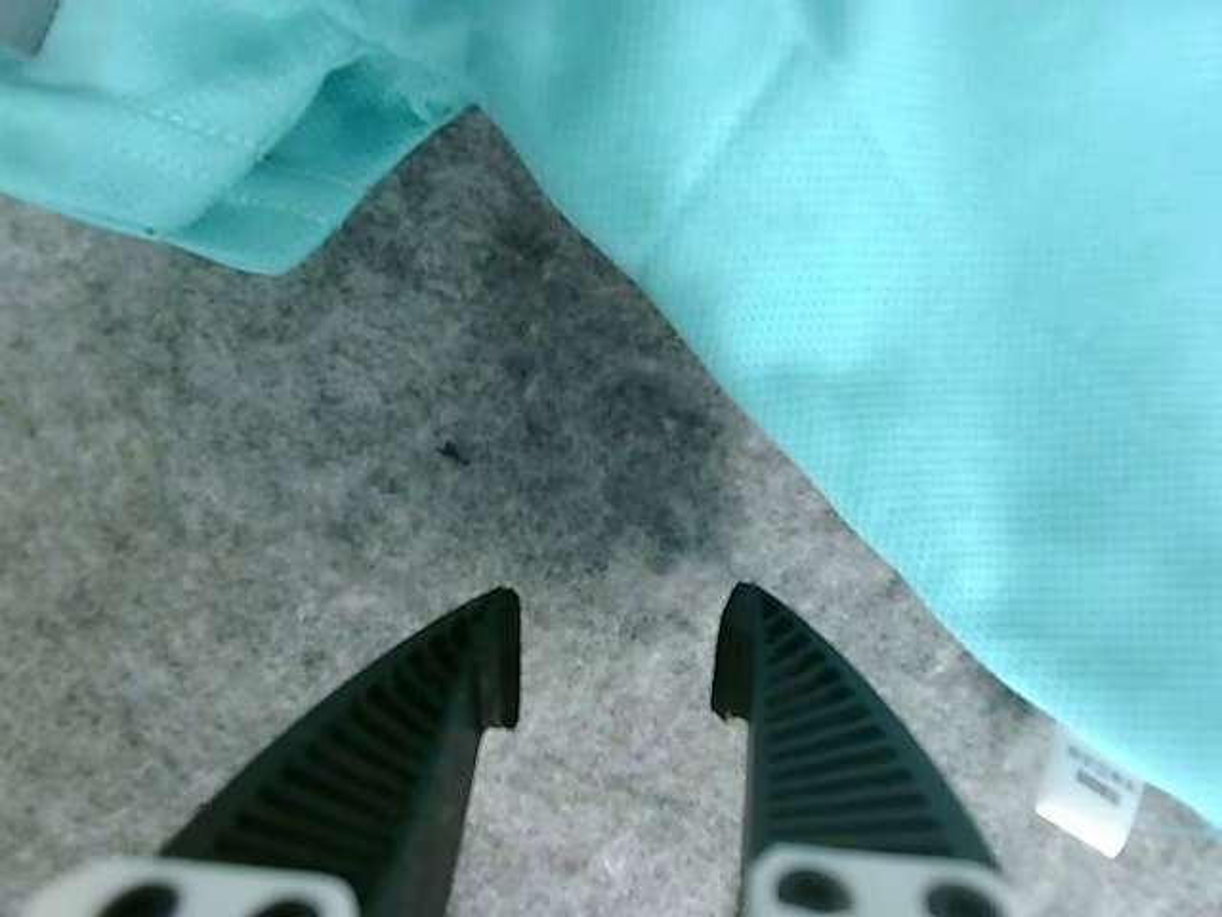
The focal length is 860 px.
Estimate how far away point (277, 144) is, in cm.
13.3
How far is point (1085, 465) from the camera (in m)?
0.135
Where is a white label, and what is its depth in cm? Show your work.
Location: (1089, 788)
Edge pixels: (1044, 768), (1132, 822)
Apparent span = √((1132 − 1044)² + (822 − 768)²) = 103 px
True span ≈ 1.6 cm
Depth = focal length × true span ÷ apparent span = 860 × 1.6 ÷ 103 = 13.4 cm
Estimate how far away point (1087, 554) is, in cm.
13.4
